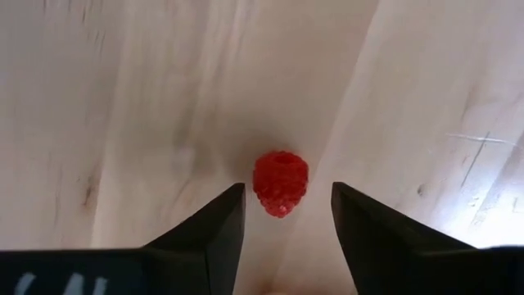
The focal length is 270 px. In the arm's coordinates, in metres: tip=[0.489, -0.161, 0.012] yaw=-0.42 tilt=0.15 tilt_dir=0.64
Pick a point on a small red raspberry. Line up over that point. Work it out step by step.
Small red raspberry: at (279, 182)
Where the gripper would land: (293, 193)
Error right in the picture ≈ -0.006 m
Error up in the picture ≈ 0.004 m
Picture right, in the arm's axes = (cos(yaw), sin(yaw)) = (cos(-0.42), sin(-0.42)) = (0.913, -0.408)
Picture up, in the arm's axes = (-sin(yaw), cos(yaw)) = (0.408, 0.913)
Move = error right · picture right + error up · picture up = -0.006 · (0.913, -0.408) + 0.004 · (0.408, 0.913) = (-0.004, 0.006) m
Target = tip + move = (0.489, -0.161) + (-0.004, 0.006) = (0.485, -0.155) m
Distance to move = √((-0.004)² + 0.006²) = 0.007 m
Lined up before the move (within 0.02 m)? 0.007 < 0.02, so yes
